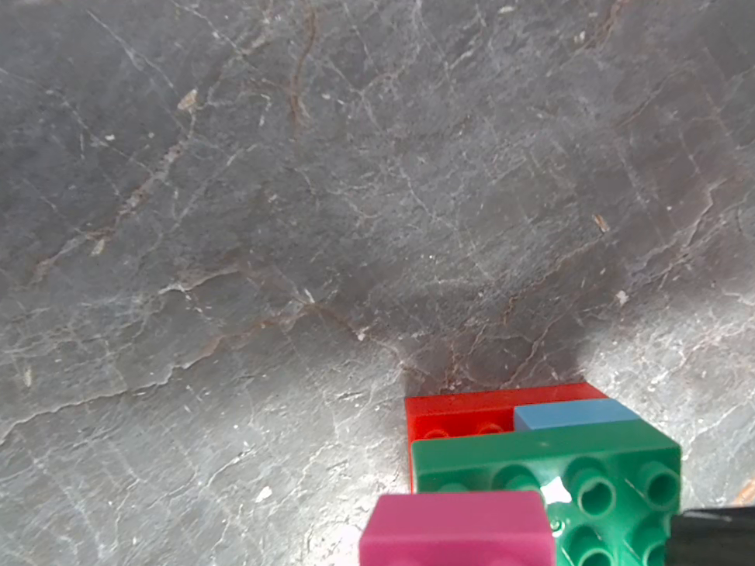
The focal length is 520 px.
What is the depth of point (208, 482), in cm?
16.4
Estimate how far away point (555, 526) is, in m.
0.13
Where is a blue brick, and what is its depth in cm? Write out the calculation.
Position in the image: (594, 409)
Opposite edges: (514, 419), (627, 408)
Apparent span = √((627 − 514)² + (419 − 408)²) = 114 px
Physical span ≈ 3.2 cm
Distance = focal length × physical span / apparent span = 520 × 3.2 / 114 = 14.6 cm
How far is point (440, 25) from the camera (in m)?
0.15
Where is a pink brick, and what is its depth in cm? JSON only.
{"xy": [455, 554], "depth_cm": 8.1}
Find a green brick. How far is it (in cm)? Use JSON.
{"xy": [614, 464], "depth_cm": 12.7}
